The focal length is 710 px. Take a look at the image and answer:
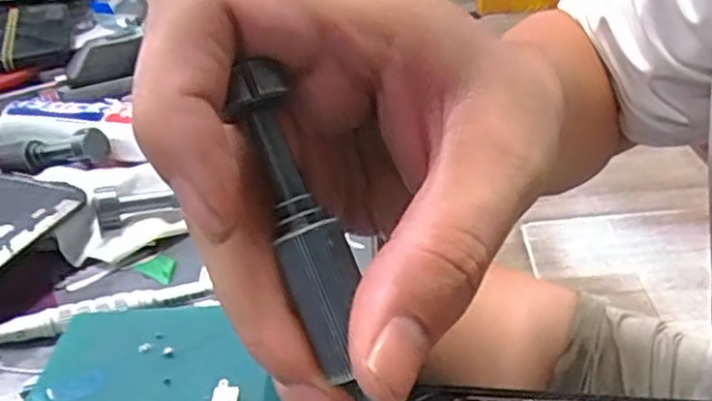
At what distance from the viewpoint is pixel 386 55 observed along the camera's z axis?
0.554 ft

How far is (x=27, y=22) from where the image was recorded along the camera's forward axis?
0.51m

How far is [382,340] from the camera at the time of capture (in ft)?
0.46

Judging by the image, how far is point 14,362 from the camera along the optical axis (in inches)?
10.12

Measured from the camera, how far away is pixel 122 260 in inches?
11.88

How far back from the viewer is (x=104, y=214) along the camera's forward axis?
30.9 centimetres

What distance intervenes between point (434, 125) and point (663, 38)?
0.741 feet

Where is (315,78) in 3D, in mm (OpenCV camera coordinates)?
(-9, -28, 167)

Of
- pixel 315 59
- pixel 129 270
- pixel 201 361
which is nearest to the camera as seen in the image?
pixel 315 59

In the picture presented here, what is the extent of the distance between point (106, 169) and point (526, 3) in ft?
8.78

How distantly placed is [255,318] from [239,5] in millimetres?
67

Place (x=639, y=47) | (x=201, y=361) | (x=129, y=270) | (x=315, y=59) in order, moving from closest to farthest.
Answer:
(x=315, y=59), (x=201, y=361), (x=129, y=270), (x=639, y=47)

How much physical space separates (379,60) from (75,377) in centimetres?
13.7

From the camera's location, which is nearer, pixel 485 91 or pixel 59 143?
pixel 485 91

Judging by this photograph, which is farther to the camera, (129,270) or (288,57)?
(129,270)

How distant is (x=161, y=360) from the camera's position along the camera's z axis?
22.6 cm

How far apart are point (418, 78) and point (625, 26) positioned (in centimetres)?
23.3

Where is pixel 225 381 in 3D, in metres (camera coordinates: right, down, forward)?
(-0.038, 0.053, 0.212)

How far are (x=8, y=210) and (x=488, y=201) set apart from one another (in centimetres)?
22.0

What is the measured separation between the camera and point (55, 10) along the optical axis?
52.6cm

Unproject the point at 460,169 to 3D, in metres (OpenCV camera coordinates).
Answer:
(0.025, -0.007, 0.168)

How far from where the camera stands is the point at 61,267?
0.30 meters

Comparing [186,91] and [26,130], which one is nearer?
[186,91]
